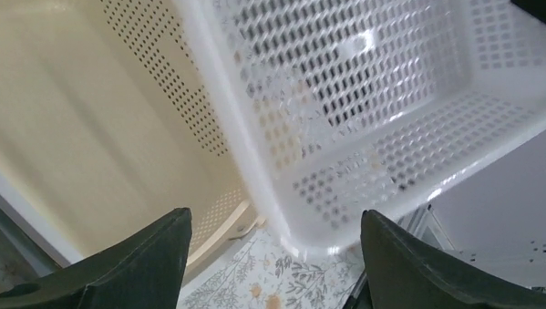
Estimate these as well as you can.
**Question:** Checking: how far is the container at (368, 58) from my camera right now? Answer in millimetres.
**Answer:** 399 mm.

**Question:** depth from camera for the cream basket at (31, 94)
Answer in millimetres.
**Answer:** 473 mm.

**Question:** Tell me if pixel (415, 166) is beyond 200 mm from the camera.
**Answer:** Yes.

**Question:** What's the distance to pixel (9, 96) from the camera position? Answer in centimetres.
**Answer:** 45.7 cm.

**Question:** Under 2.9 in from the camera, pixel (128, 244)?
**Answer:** No.

